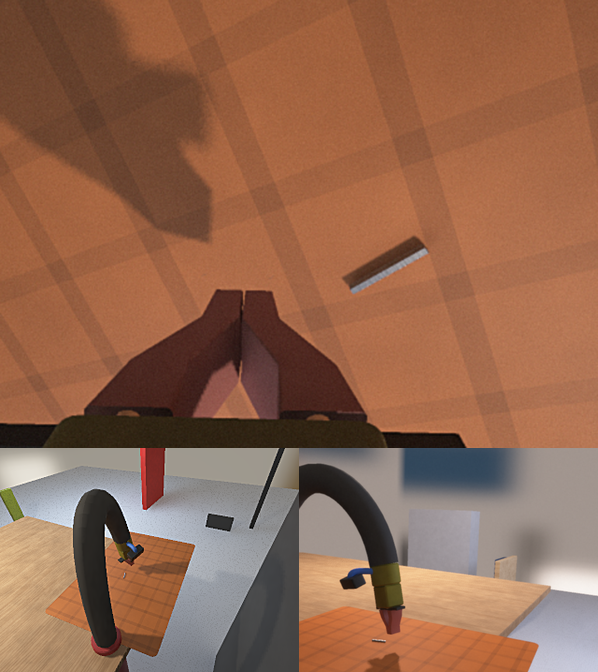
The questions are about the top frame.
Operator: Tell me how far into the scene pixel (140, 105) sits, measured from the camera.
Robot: 5.7 in.
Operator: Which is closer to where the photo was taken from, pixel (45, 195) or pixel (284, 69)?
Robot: Pixel (284, 69).
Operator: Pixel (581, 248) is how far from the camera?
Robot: 5.5 in.
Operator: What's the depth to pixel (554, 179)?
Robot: 5.2 in.
